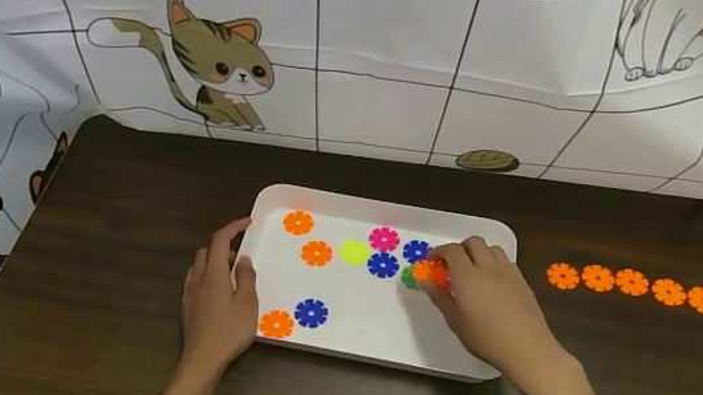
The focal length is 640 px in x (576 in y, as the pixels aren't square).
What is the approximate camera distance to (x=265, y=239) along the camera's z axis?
67.5cm

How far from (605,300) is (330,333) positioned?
0.29 metres

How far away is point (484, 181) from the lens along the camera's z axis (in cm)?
75.3

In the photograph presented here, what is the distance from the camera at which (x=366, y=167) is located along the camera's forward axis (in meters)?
0.75

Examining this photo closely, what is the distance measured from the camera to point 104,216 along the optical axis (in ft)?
2.19

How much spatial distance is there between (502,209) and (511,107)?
210 mm

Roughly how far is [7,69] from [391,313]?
449 millimetres

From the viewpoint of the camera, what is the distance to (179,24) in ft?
1.83

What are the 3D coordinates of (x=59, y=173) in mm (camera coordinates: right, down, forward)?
(-333, -30, 706)

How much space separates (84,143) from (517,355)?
53.9 cm

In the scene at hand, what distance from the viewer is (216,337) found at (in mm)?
536

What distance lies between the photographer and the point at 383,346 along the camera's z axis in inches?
24.06

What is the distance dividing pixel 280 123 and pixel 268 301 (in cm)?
19.9

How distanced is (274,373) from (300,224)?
0.18m

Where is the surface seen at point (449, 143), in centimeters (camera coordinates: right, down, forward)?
(9.5, -5.9, 63.6)

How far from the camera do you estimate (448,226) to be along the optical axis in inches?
27.08

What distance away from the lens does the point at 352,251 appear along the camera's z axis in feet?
2.22

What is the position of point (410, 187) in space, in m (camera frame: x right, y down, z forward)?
(0.067, -0.013, 0.738)
